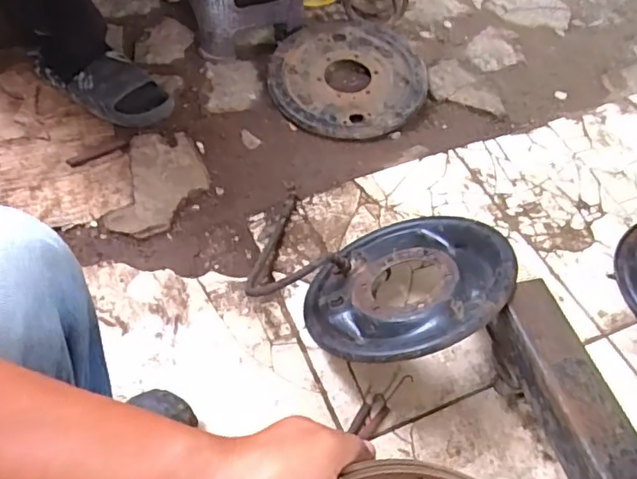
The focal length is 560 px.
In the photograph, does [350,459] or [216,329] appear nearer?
[350,459]

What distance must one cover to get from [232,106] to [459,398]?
2.204ft

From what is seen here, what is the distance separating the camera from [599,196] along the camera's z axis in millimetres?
958

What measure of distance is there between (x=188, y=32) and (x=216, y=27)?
146 millimetres

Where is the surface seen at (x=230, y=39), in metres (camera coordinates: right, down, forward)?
(-0.175, -0.394, 1.099)

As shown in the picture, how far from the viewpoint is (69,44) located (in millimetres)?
951

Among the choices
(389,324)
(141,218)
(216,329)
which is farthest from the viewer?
(141,218)

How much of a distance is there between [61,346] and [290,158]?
27.81 inches

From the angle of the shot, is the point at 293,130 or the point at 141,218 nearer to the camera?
the point at 141,218

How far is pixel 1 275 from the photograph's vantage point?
11.85 inches

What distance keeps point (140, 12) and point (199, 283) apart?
28.35 inches

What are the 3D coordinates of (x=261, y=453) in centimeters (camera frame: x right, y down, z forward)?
(-2.9, 11.0, 29.2)

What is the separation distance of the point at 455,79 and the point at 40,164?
769mm

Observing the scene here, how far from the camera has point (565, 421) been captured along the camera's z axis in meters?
0.562

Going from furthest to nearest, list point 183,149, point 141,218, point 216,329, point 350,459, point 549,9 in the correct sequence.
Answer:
point 549,9 > point 183,149 > point 141,218 > point 216,329 > point 350,459

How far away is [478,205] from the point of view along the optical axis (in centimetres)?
94.5

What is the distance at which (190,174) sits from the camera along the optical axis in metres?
0.946

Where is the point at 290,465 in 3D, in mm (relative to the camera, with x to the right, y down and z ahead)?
(-15, 115, 290)

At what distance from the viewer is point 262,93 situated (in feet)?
3.605

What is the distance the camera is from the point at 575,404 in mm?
570

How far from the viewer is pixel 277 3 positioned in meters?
1.100

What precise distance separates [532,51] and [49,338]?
1.155m

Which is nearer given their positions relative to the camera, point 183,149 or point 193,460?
point 193,460
